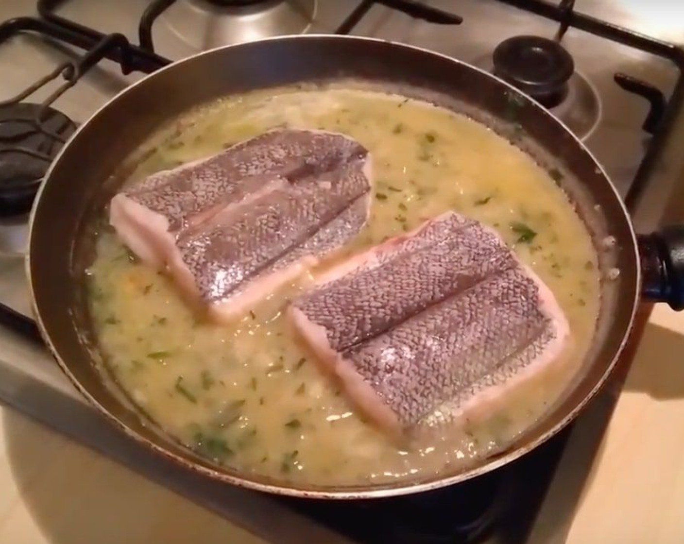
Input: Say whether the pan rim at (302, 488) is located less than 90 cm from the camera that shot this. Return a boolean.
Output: true
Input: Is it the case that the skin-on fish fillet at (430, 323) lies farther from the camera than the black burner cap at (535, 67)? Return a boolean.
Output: false
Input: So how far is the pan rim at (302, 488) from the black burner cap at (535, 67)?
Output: Around 334 mm.
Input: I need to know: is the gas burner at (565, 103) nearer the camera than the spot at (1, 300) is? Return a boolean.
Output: false
